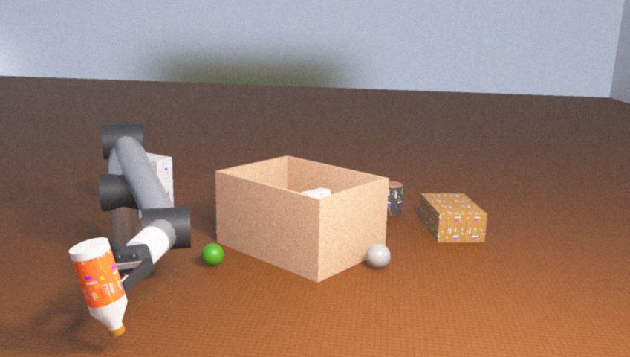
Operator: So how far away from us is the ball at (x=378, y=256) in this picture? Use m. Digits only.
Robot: 1.51
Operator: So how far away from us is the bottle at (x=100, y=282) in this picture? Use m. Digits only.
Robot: 1.04
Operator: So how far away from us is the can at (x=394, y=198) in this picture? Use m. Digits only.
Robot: 1.96
